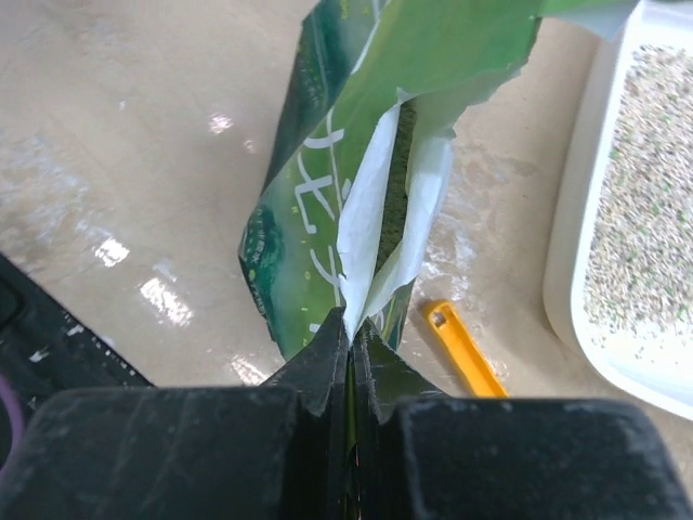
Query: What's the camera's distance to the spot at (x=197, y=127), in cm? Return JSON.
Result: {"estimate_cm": 33.8}
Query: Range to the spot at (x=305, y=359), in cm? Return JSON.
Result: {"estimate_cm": 9.7}
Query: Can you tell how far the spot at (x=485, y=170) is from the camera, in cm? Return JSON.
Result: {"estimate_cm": 36.1}
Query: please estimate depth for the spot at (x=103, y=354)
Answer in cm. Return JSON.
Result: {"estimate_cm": 31.4}
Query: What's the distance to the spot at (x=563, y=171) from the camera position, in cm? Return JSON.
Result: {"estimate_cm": 36.9}
